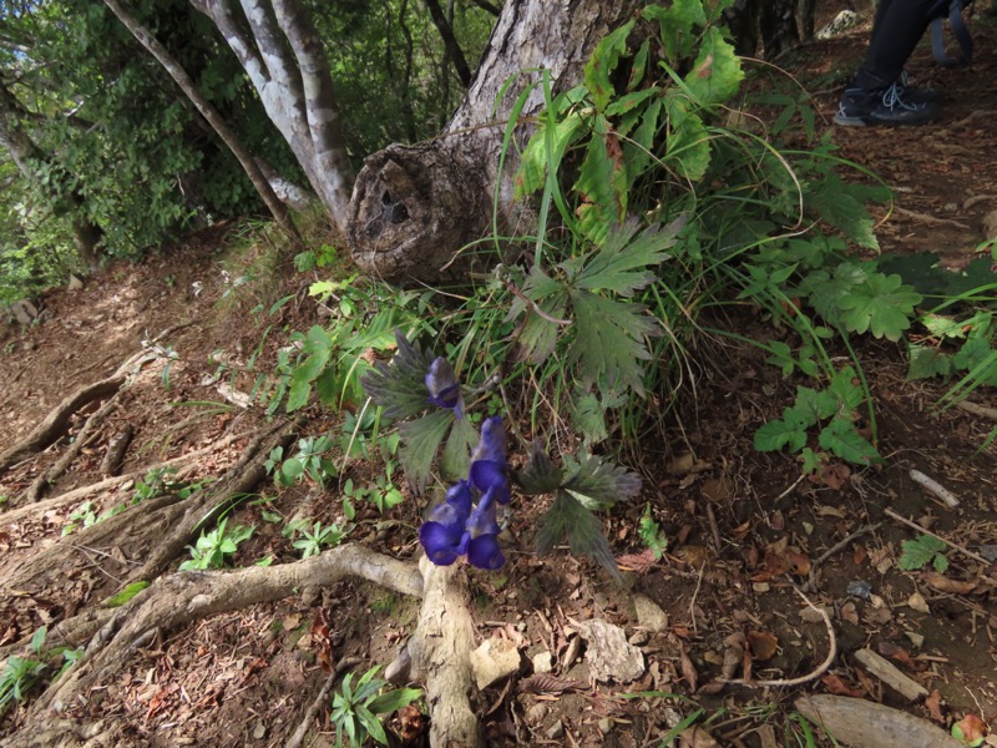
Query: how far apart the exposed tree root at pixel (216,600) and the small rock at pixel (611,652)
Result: 46 centimeters
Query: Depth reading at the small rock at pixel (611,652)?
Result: 62 centimeters
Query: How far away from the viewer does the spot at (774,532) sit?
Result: 68 centimeters
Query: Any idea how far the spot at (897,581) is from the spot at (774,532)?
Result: 12 centimeters
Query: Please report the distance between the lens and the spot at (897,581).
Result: 62 centimeters
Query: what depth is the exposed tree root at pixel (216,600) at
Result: 76 centimeters
